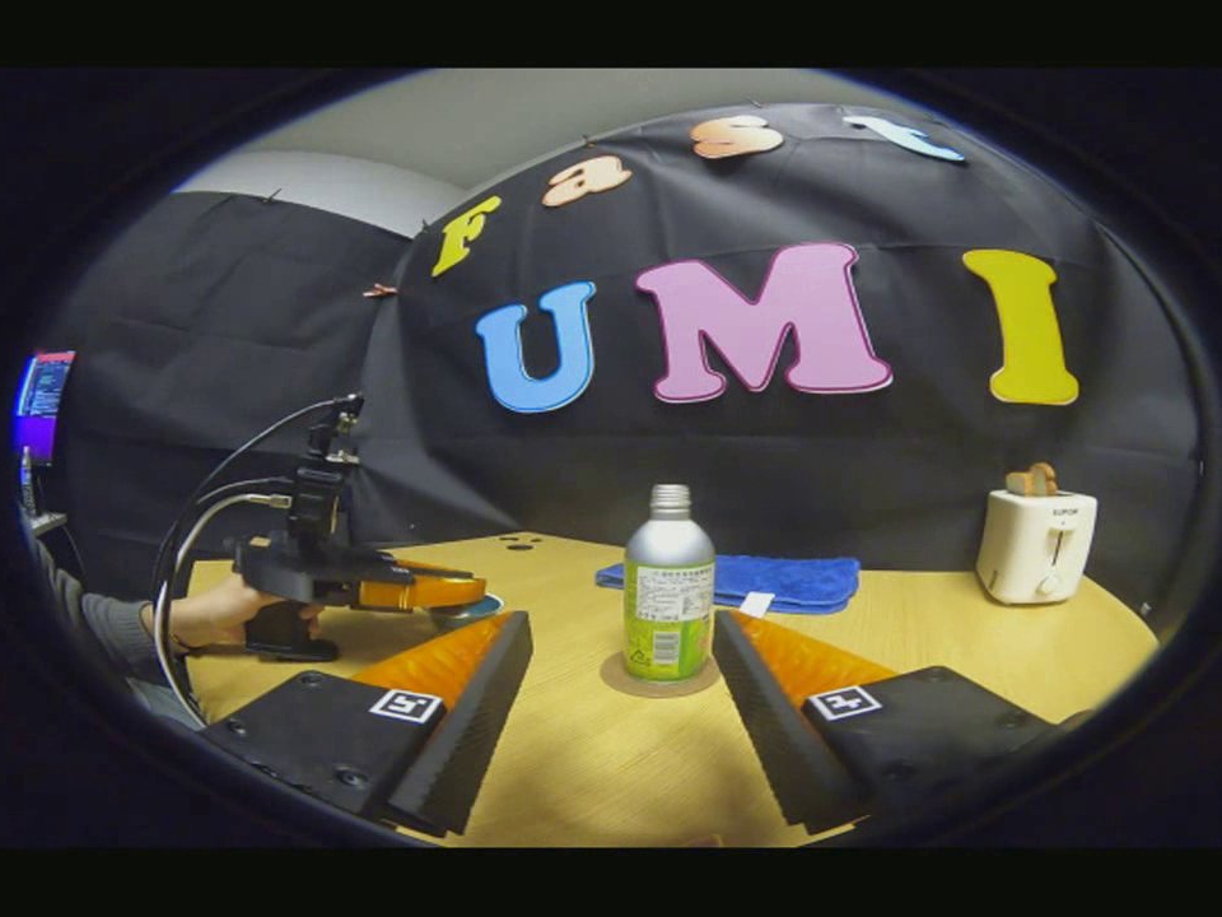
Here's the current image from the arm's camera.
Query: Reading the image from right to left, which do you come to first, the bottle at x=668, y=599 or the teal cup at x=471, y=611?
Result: the bottle
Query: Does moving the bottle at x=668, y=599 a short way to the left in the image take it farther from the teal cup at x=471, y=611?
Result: no
